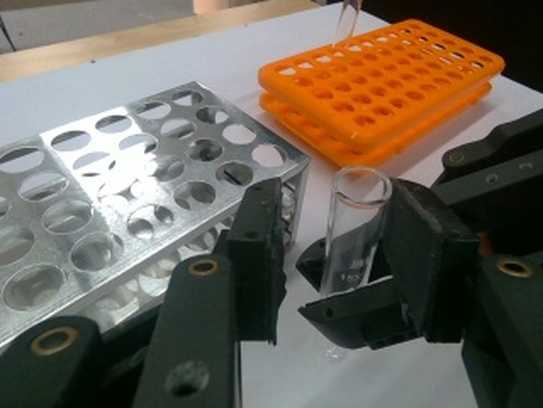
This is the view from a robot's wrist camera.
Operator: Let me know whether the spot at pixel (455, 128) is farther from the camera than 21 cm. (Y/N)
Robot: Y.
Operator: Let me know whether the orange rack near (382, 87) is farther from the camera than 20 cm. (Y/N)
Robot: Y.
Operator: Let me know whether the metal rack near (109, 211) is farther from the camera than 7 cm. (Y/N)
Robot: Y.
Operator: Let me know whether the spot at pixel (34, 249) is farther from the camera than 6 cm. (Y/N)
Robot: Y.
